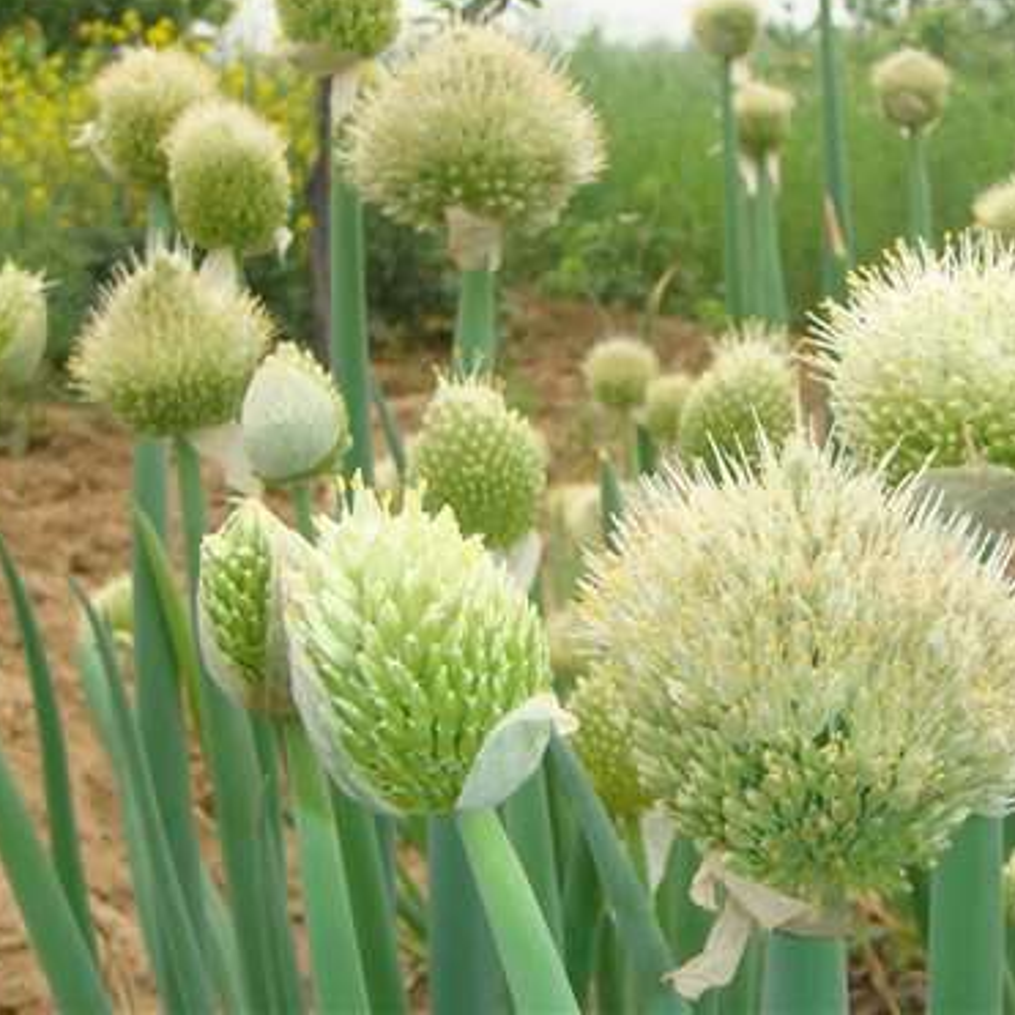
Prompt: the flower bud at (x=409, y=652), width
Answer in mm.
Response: 32mm

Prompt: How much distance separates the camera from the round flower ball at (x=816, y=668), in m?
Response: 0.405m

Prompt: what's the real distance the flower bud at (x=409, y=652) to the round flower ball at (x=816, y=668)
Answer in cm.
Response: 5.2cm

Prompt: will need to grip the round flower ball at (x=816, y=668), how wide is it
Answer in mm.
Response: 60mm

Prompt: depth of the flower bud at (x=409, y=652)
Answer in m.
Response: 0.413m

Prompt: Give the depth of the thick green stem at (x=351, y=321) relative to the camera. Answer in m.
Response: 0.719m

